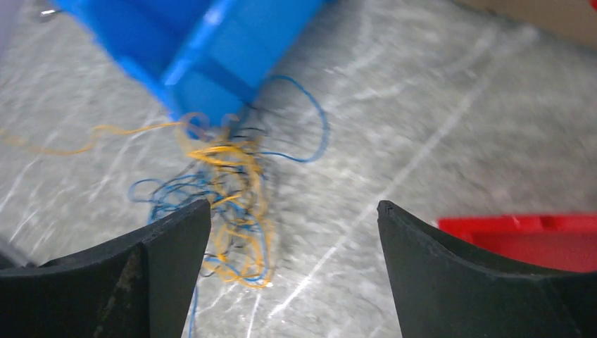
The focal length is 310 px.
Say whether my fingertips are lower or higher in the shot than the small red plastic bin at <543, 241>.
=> The fingertips are higher in the shot.
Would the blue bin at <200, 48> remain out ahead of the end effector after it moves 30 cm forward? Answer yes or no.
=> no
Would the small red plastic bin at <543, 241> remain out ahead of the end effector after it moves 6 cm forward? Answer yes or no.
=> no
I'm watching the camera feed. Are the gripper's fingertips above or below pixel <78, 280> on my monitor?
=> The gripper's fingertips appear above pixel <78, 280> in the photo.
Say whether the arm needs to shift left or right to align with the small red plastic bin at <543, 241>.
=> I'd say right.
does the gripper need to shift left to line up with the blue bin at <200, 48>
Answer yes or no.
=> yes
